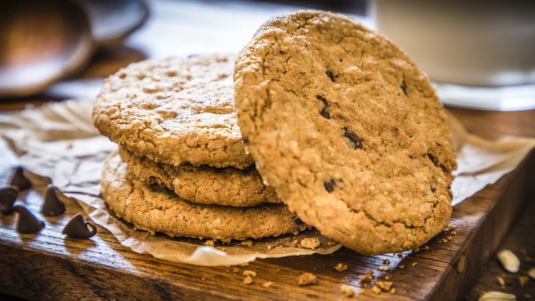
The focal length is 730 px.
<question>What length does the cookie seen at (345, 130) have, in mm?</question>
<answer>Roughly 81 millimeters.</answer>
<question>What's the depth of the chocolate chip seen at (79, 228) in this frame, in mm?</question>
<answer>Close to 231 millimeters.</answer>
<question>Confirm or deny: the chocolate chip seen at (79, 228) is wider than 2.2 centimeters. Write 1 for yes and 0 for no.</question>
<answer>0</answer>
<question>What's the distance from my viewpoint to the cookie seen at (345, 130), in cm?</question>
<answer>Approximately 21.9 centimeters.</answer>
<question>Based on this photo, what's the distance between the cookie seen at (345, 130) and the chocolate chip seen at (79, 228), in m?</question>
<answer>Roughly 0.089 meters.</answer>
